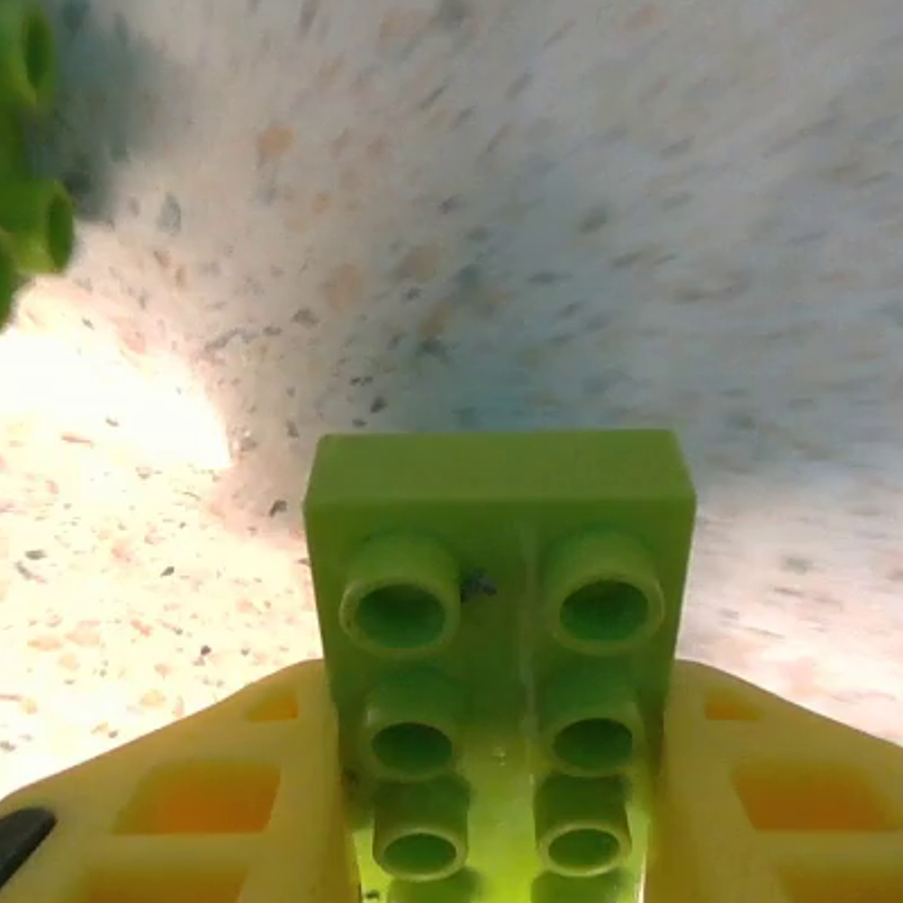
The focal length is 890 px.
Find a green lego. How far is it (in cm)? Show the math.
Pixel: (500, 570)
Edge pixels: (328, 674), (669, 674)
Size in pixels = 669 - 328 = 341 px
Physical size: about 3.0 cm
Depth = focal length * physical size / size in pixels = 890 * 3.0 / 341 = 7.8 cm
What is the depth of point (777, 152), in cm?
9.8
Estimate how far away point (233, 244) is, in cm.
9.5
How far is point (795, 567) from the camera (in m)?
0.123
